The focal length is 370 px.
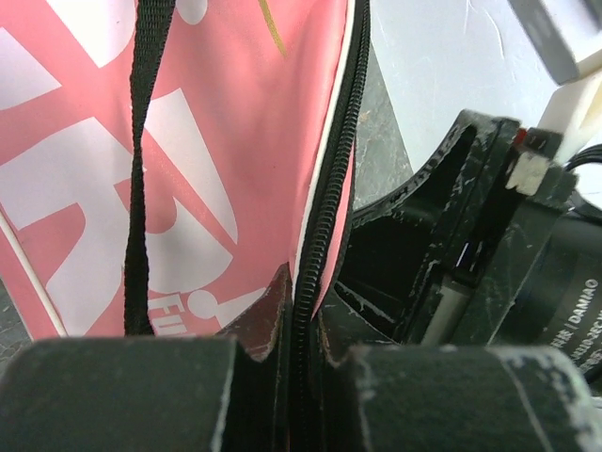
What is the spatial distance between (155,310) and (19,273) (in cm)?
7.0

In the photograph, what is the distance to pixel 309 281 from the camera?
100mm

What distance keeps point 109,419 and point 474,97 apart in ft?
2.118

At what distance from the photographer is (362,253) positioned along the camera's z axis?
0.486ft

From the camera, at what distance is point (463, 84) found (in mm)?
573

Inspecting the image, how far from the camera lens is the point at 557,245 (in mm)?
114

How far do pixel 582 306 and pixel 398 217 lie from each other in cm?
6.2

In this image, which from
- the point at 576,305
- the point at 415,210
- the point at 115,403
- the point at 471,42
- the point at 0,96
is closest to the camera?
the point at 115,403

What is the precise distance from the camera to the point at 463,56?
0.558 metres

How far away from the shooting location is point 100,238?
203 mm

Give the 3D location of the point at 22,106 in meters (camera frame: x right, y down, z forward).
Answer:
(-0.144, -0.061, 0.185)

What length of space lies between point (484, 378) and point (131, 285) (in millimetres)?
208

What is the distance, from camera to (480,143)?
0.106 m

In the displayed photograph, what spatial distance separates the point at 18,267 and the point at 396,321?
0.624 feet

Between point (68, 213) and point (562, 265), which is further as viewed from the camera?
point (68, 213)

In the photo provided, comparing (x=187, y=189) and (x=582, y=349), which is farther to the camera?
(x=187, y=189)

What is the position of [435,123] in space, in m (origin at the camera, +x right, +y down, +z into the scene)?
(0.216, -0.173, 0.614)

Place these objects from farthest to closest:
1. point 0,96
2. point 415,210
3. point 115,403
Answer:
point 0,96 → point 415,210 → point 115,403

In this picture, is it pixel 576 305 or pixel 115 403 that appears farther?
pixel 576 305

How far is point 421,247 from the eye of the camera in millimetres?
136

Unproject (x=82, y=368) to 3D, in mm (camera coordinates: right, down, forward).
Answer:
(-20, 13, 33)

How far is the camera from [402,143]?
60.8cm

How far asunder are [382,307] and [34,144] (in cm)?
19.1
